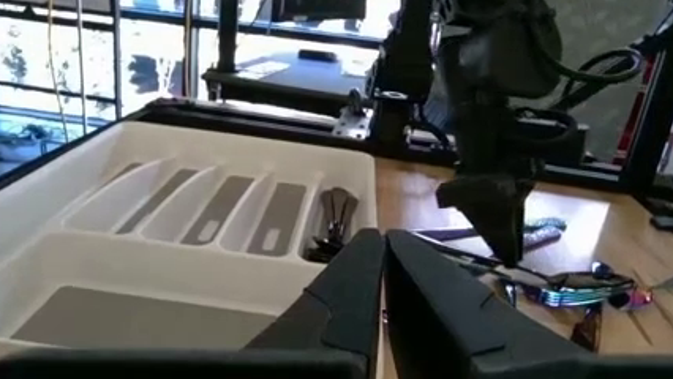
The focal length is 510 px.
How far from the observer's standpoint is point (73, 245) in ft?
1.269

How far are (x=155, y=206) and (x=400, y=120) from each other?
374mm

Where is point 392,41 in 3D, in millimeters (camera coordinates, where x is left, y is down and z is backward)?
(-75, -199, -679)

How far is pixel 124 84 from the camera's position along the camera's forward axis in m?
3.180

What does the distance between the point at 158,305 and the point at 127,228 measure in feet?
0.437

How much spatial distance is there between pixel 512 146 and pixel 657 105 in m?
0.384

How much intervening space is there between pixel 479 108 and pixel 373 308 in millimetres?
387

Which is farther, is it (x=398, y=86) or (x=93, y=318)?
(x=398, y=86)

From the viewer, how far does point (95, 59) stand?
3125 mm

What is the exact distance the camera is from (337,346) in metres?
0.061

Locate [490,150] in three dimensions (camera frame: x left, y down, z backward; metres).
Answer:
(-0.130, -0.033, -0.432)

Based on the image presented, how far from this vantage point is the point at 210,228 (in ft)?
1.708

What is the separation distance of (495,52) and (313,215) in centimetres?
26.0

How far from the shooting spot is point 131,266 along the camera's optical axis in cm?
38.8

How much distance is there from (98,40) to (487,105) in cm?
320.2

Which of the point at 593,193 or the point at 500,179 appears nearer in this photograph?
the point at 500,179

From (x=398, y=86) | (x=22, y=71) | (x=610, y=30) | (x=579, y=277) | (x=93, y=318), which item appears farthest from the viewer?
(x=22, y=71)

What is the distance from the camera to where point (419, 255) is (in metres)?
0.090

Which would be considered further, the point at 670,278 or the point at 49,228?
the point at 670,278

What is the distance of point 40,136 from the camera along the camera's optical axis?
10.581 ft

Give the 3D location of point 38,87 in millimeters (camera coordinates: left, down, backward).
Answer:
(1921, -658, -3234)

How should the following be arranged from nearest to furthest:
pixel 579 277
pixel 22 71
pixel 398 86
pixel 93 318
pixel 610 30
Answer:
pixel 93 318 → pixel 579 277 → pixel 398 86 → pixel 610 30 → pixel 22 71

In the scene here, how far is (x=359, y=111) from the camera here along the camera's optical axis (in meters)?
0.886
